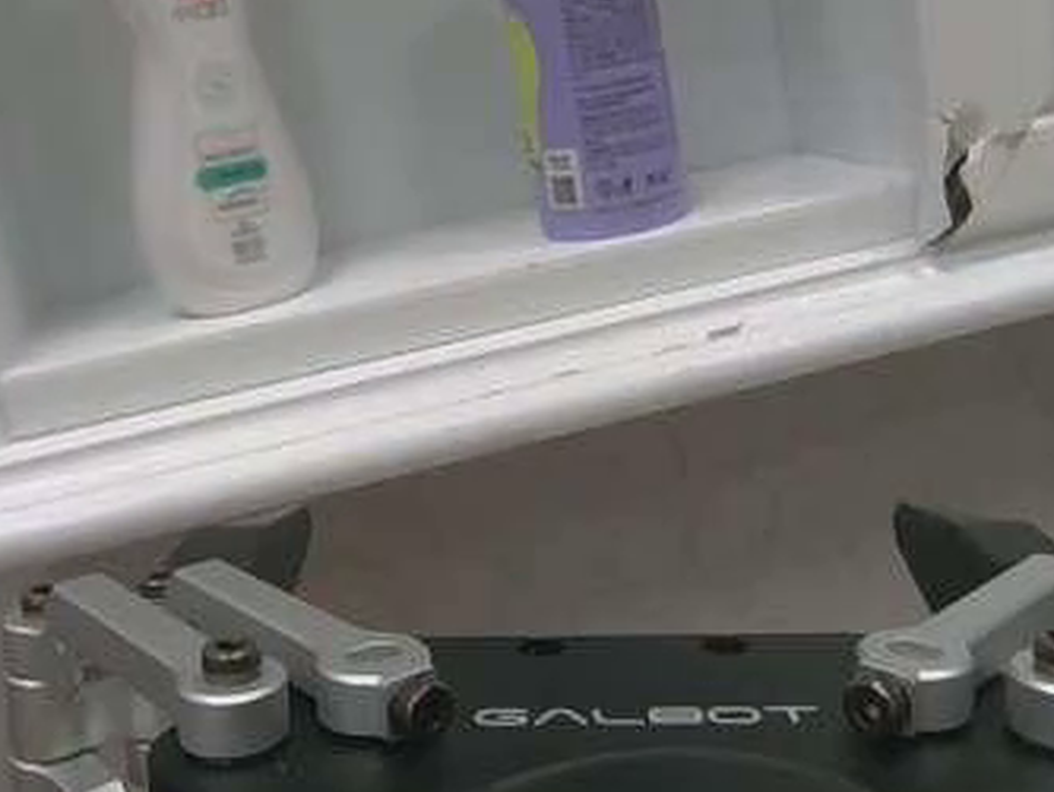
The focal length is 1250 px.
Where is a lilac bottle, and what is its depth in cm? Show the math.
Location: (602, 147)
Edge pixels: (511, 33), (655, 10)
Span in the image = √((655 − 511)² + (33 − 10)²) = 146 px
Real span ≈ 4.1 cm
Distance from the camera = focal length × real span / span in the image = 1250 × 4.1 / 146 = 35.1 cm
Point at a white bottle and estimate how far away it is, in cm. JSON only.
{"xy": [223, 191], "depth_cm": 33.7}
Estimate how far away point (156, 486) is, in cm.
30.5
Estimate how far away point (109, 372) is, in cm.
32.0
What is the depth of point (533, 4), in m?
0.345
